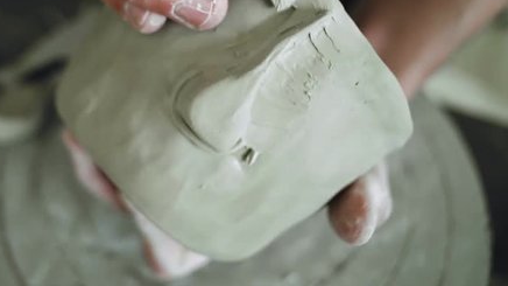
range to the piece of clay at x=235, y=114 - 32 centimeters
range to the spot at pixel x=435, y=218 - 40 centimeters
range to the spot at pixel x=139, y=71 - 36 centimeters
